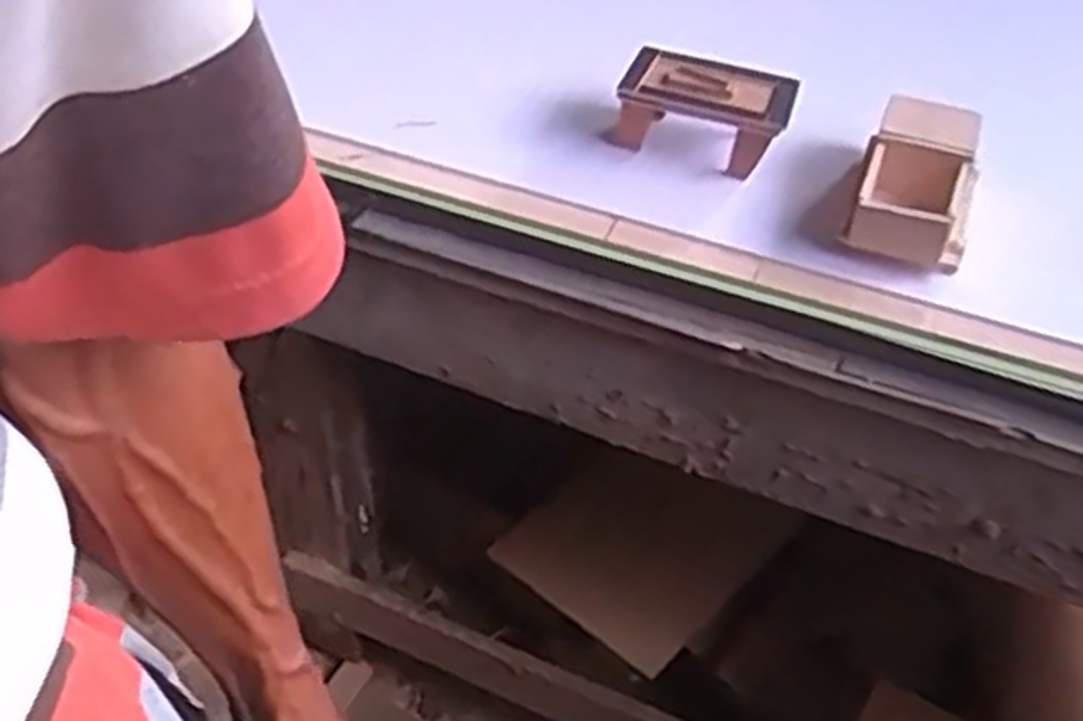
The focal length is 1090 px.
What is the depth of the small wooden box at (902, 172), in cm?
69.5
